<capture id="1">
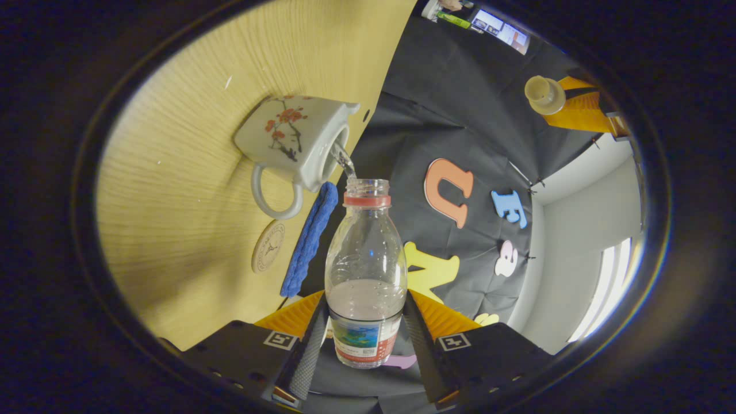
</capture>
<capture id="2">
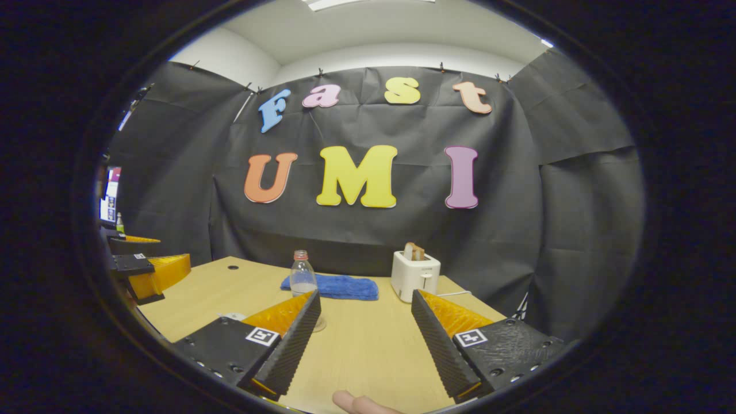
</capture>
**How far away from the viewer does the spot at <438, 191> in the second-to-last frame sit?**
0.739 m

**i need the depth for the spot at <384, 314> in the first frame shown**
0.107 m

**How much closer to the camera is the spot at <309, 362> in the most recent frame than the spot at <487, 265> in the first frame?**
0.566 m

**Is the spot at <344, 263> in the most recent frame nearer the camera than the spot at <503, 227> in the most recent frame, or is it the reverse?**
The spot at <503, 227> in the most recent frame

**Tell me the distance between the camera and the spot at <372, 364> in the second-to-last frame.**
0.117 m

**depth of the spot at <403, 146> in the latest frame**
0.750 m

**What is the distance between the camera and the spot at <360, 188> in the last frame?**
0.793 m

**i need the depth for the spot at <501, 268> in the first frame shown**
0.828 m

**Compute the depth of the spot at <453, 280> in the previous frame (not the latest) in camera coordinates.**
0.734 m

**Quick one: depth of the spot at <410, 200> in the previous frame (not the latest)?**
0.753 m

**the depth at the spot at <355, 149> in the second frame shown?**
0.802 m

